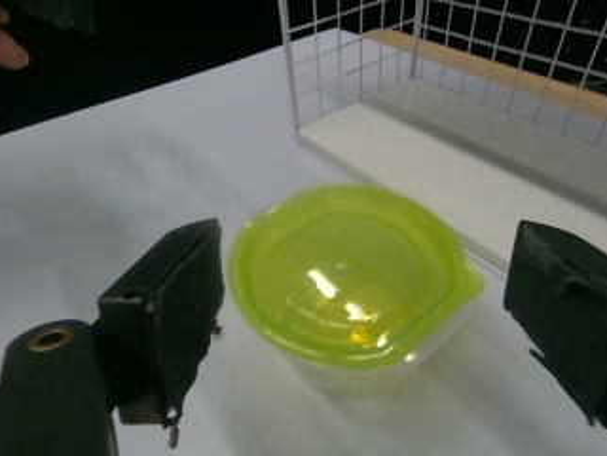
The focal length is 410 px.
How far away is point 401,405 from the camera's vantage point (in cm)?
19.7

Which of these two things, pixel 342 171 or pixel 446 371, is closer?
pixel 446 371

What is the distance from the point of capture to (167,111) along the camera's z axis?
440 millimetres

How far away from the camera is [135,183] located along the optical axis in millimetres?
349

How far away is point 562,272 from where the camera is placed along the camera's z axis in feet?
0.252

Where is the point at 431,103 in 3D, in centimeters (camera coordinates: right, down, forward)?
(12.1, -11.7, 38.1)

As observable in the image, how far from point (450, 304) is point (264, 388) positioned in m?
0.104

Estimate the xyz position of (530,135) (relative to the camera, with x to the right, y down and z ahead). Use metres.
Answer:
(0.187, -0.076, 0.330)

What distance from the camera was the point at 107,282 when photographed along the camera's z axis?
0.271 meters

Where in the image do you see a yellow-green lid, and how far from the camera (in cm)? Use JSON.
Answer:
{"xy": [349, 272], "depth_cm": 19.0}

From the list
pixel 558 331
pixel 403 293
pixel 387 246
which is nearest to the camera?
pixel 558 331

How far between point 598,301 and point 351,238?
0.140 m

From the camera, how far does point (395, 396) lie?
0.200m

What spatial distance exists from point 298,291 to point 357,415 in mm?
68

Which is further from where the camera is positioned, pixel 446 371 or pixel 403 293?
pixel 446 371

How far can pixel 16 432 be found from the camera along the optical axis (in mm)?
50

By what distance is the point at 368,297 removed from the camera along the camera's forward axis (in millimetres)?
178

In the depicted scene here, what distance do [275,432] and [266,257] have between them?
0.268 ft
